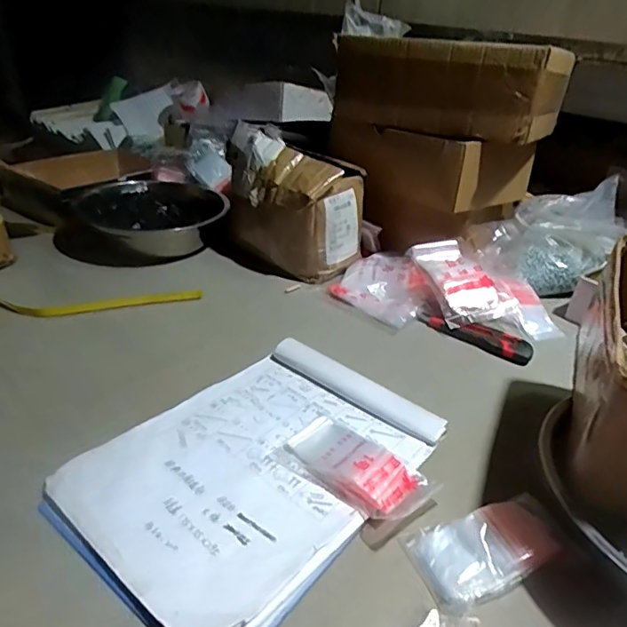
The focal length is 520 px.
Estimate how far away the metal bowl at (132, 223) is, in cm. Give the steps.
Edge pixels: (64, 209), (229, 209)
Actual size: about 28.2 cm
Apparent size = 229 - 64 = 165 px
Depth = focal length * actual size / apparent size = 520 * 28.2 / 165 = 88.9 cm
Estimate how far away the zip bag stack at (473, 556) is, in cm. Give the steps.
Edge pixels: (427, 587), (547, 524)
Actual size: about 10.8 cm
Apparent size = sqrt((547 - 427)^2 + (587 - 524)^2) = 136 px
Depth = focal length * actual size / apparent size = 520 * 10.8 / 136 = 41.3 cm
